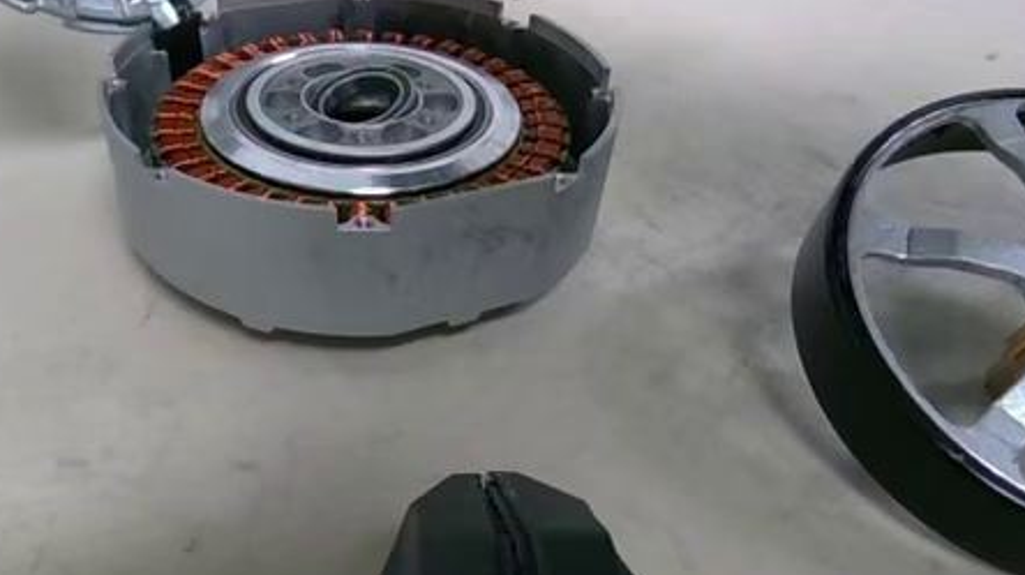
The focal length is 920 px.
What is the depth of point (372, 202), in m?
0.152
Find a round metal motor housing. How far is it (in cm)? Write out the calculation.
Position in the image: (446, 259)
Edges: (111, 159), (608, 159)
Span in pixels = 608 - 111 = 497 px
True span: about 8.4 cm
Depth = focal length * true span / span in pixels = 920 * 8.4 / 497 = 15.5 cm
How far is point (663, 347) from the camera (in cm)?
16.4
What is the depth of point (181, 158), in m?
0.160
